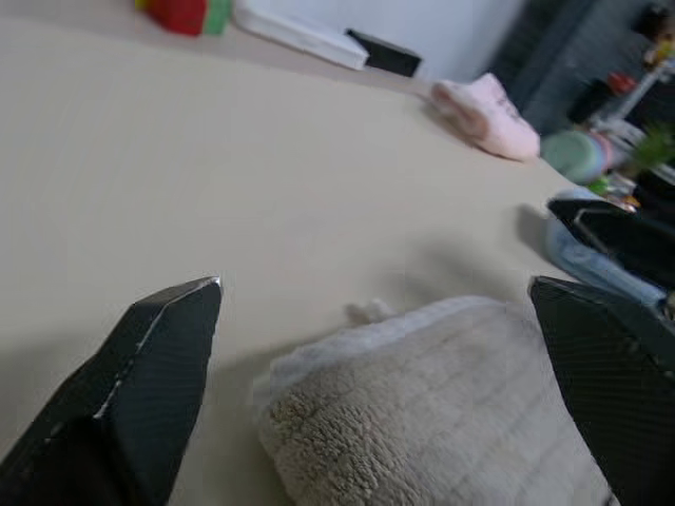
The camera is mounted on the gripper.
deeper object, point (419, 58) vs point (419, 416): Point (419, 58).
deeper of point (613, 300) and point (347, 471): Point (347, 471).
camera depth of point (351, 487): 9.8 cm.
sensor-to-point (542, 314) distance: 9.5 cm.
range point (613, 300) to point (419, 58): 76.2 cm.
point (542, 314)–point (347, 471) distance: 6.0 cm.
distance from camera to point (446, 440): 11.9 cm.
